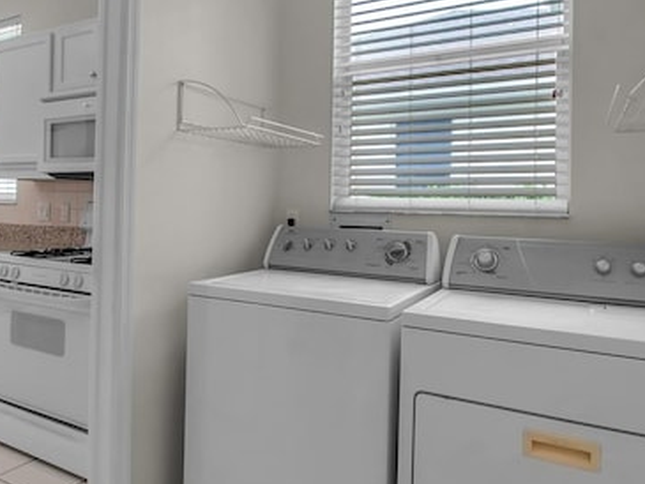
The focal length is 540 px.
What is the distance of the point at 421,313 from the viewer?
5.20 ft

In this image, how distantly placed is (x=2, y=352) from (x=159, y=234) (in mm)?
1340

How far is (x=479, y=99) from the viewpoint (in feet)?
7.41

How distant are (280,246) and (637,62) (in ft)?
4.84

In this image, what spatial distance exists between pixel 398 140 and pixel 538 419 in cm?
132

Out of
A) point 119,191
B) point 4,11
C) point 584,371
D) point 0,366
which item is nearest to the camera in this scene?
point 584,371

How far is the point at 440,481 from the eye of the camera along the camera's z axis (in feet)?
5.13

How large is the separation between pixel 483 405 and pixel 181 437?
1.17 metres

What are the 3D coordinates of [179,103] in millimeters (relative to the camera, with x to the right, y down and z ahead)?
(-530, -512, 1923)

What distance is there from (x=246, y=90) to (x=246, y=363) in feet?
3.93

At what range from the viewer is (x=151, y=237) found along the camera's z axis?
183cm

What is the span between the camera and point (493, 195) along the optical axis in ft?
7.36

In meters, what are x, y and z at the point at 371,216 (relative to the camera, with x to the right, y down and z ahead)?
(0.20, -0.12, 2.41)

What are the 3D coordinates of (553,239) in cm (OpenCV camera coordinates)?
(83, -2, 211)

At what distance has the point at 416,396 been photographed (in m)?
1.58

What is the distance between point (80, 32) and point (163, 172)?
53.2 inches

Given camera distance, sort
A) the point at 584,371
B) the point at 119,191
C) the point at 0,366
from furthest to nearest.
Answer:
the point at 0,366 → the point at 119,191 → the point at 584,371

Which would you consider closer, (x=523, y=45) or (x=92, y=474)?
(x=92, y=474)

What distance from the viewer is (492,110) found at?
224 cm

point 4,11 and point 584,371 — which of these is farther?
point 4,11

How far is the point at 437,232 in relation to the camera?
231 centimetres

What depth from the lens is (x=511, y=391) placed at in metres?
1.48

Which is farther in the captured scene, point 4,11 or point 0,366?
point 4,11
